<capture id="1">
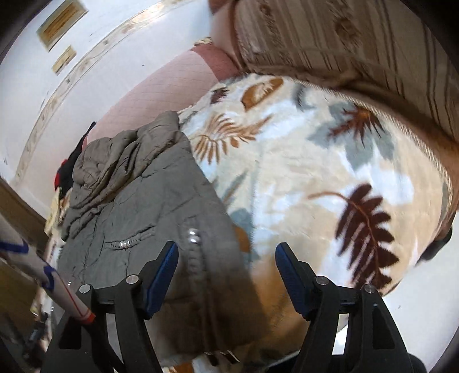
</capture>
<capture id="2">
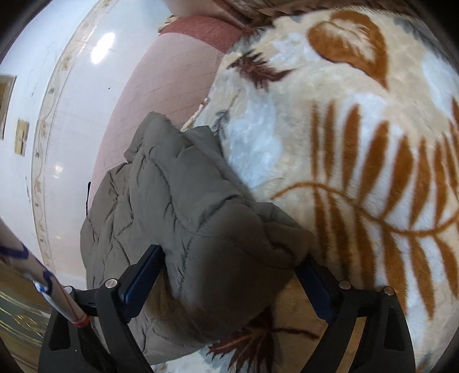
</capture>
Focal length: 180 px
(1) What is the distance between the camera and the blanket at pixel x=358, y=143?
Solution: 73 millimeters
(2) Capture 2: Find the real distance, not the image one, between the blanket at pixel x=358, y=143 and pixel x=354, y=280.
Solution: 74 millimeters
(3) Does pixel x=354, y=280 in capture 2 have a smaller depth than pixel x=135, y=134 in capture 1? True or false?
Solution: true
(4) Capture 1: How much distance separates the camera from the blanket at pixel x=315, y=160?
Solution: 173 millimeters
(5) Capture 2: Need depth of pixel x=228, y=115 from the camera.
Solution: 216 millimeters
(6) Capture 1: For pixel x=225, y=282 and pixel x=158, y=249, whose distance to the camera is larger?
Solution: pixel x=158, y=249
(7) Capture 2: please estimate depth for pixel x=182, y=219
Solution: 101 millimeters
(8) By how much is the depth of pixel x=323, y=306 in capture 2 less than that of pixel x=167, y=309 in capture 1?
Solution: 56 millimeters
